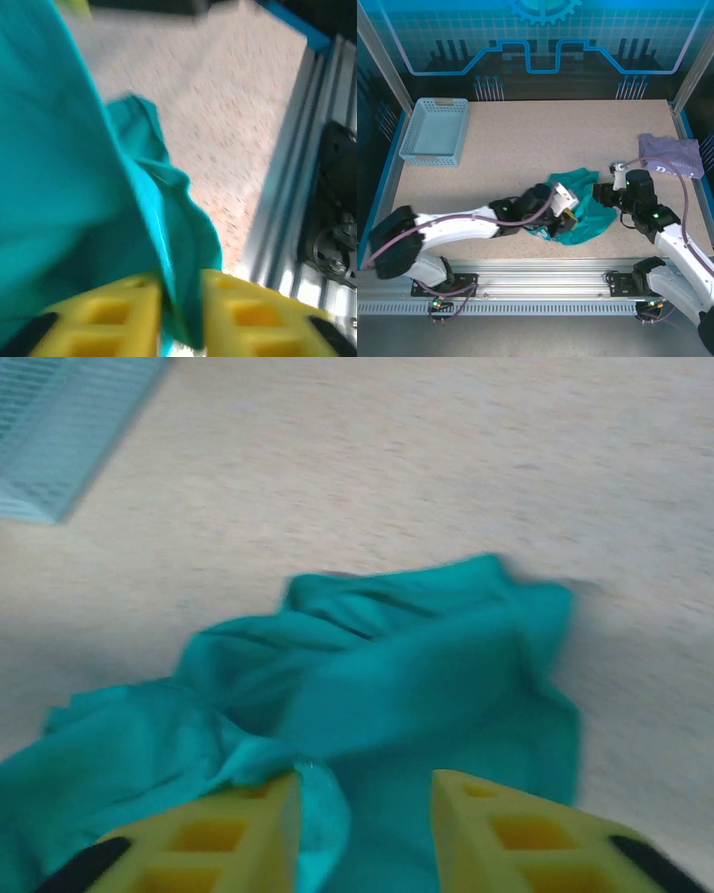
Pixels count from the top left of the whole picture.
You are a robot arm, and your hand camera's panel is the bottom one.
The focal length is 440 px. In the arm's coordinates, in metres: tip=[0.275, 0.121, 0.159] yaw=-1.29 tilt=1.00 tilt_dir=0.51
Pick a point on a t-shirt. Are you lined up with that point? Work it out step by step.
T-shirt: pixel (424, 681)
Spot straight below the gripper: (465, 835)
Error right in the picture ~ -0.009 m
Error up in the picture ~ 0.071 m
Picture right, in the arm's axes = (cos(yaw), sin(yaw)) = (cos(-1.29), sin(-1.29)) = (0.277, -0.961)
Picture up, in the arm's axes = (-sin(yaw), cos(yaw)) = (0.961, 0.277)
Move = error right * picture right + error up * picture up = -0.009 * (0.277, -0.961) + 0.071 * (0.961, 0.277) = (0.066, 0.028) m
Target = tip + move = (0.275, 0.121) + (0.066, 0.028) = (0.341, 0.149) m
Length of the move = sqrt(0.066**2 + 0.028**2) = 0.072 m
Lined up (within 0.02 m)? 0.072 >= 0.02, so no
